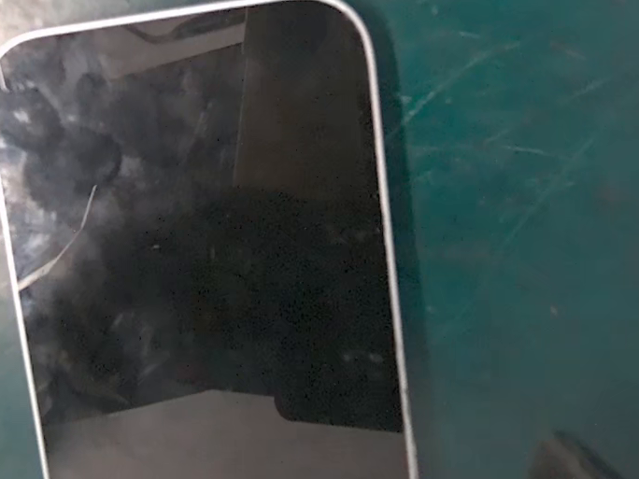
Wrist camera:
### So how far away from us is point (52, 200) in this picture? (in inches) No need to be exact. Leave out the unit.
5

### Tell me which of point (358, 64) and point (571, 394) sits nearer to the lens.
point (358, 64)

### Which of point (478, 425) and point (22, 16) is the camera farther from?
point (478, 425)

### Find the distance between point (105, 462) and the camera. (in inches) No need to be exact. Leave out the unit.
6

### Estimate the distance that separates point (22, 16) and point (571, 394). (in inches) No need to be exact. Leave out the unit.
5

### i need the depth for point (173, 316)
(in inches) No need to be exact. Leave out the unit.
5

